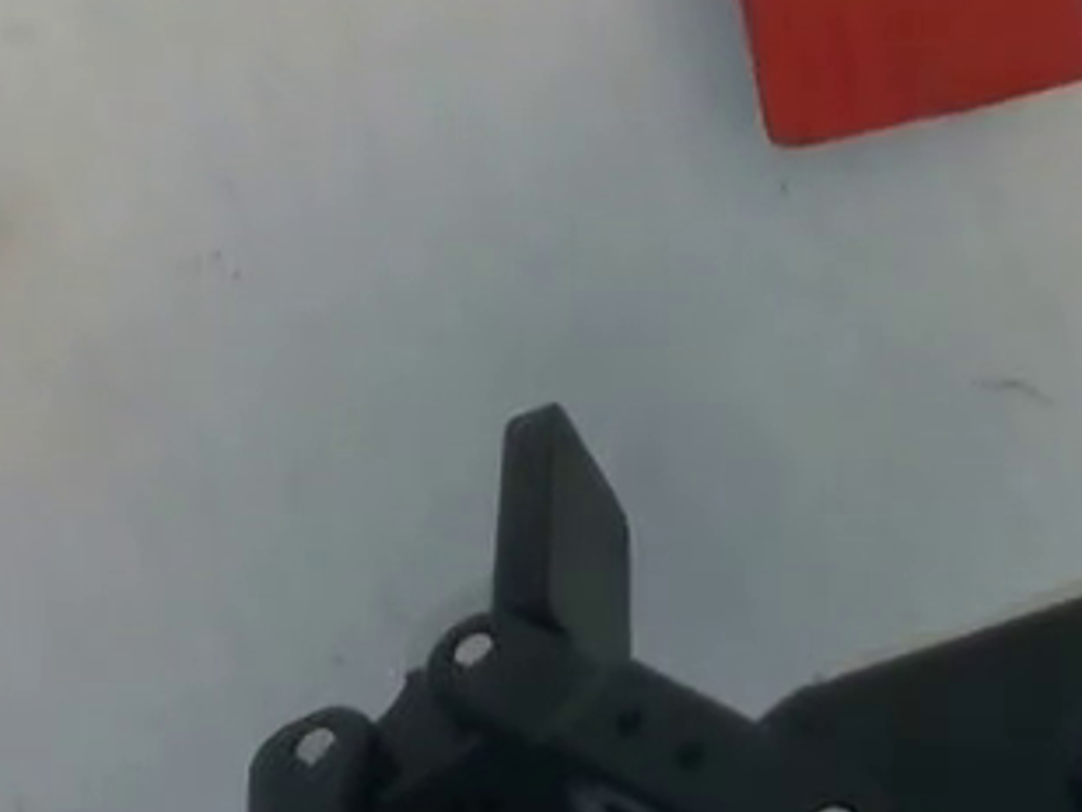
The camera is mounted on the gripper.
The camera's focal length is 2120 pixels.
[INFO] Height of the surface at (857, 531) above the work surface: 0.0 cm.
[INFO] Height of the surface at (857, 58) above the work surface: 5.3 cm.
